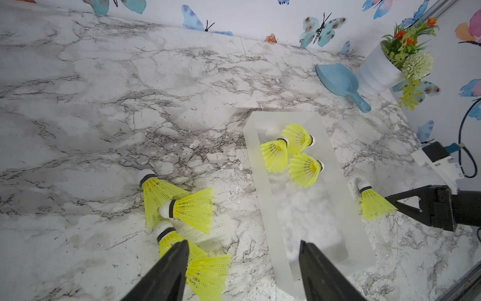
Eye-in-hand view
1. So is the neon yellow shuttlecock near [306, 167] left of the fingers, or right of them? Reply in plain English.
To grasp the neon yellow shuttlecock near [306, 167], the jaws have to slide right.
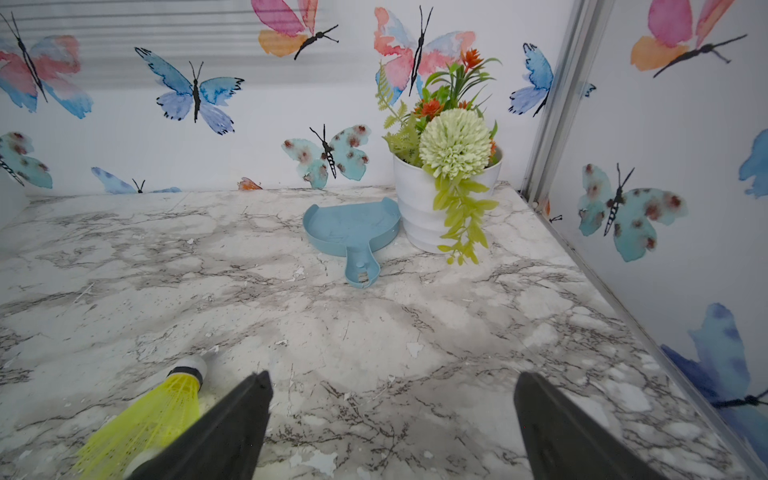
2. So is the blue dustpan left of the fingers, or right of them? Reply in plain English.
To grasp the blue dustpan, the jaws have to slide left.
